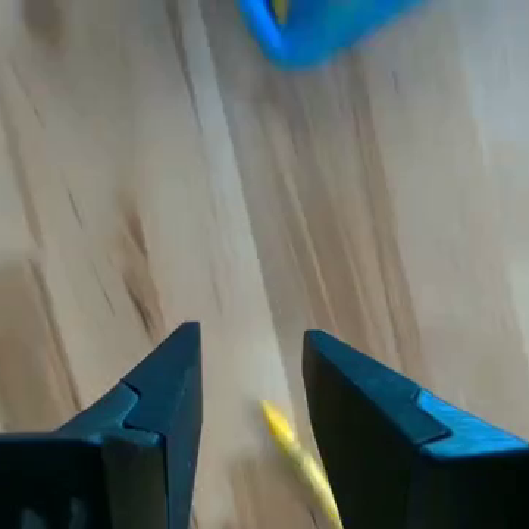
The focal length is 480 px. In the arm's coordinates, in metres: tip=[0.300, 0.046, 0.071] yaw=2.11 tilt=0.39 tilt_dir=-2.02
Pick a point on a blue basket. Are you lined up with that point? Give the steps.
Blue basket: at (325, 24)
Where the gripper would land: (289, 305)
Offset right in the image: about 0.013 m
Offset up in the image: about 0.081 m
Image right, in the arm's axes = (cos(yaw), sin(yaw)) = (cos(2.11), sin(2.11)) = (-0.513, 0.858)
Image up, in the arm's axes = (-sin(yaw), cos(yaw)) = (-0.858, -0.513)
Move = offset right * image right + offset up * image up = 0.013 * (-0.513, 0.858) + 0.081 * (-0.858, -0.513) = (-0.076, -0.030) m
Goal = tip + move = (0.300, 0.046) + (-0.076, -0.030) = (0.224, 0.016) m
Length of the move = sqrt((-0.076)^2 + (-0.030)^2) = 0.082 m
Lined up (within 0.02 m)? 0.082 >= 0.02, so no
